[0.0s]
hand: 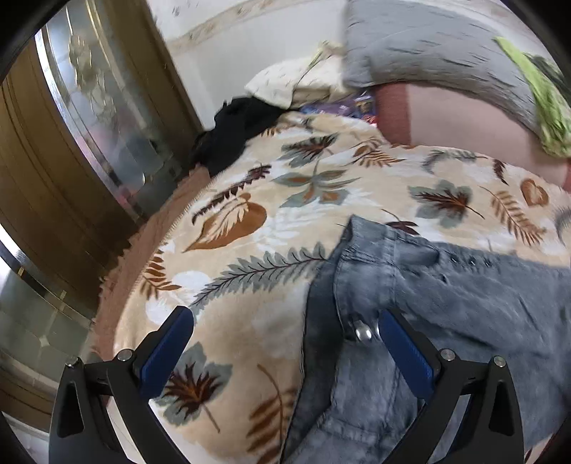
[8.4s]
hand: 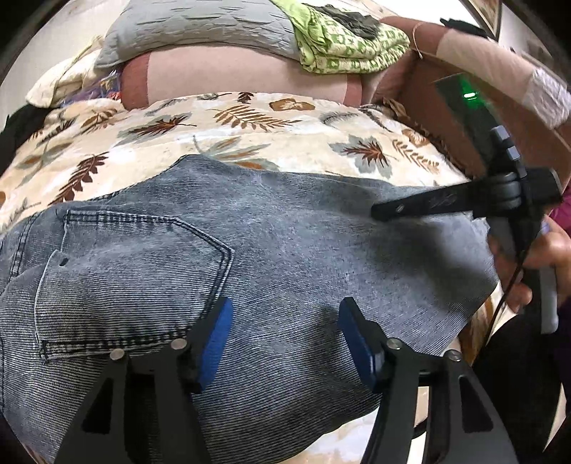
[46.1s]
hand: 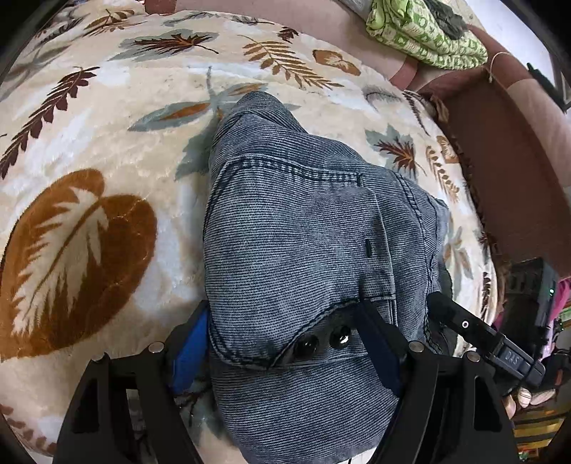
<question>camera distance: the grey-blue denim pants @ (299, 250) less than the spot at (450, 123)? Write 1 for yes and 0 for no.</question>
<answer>1</answer>
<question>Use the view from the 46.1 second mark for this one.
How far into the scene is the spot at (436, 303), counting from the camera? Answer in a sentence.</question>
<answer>The camera is 134 millimeters from the spot at (436, 303).</answer>
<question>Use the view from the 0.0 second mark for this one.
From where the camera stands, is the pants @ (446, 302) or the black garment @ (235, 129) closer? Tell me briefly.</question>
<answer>The pants, by the look of it.</answer>
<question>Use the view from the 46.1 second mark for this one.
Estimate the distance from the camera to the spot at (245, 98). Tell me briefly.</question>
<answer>Roughly 124 millimeters.</answer>
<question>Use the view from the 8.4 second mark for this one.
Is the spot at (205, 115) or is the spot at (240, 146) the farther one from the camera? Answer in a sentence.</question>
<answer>The spot at (205, 115) is further away.</answer>
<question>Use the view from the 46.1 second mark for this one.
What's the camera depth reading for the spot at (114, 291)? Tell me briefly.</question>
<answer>93 millimeters from the camera.</answer>
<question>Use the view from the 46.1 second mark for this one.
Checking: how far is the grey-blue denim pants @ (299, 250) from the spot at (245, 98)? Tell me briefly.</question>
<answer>Best guess: 110 millimeters.</answer>
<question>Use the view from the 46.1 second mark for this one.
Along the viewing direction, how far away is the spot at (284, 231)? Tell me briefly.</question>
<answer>Around 106 millimeters.</answer>
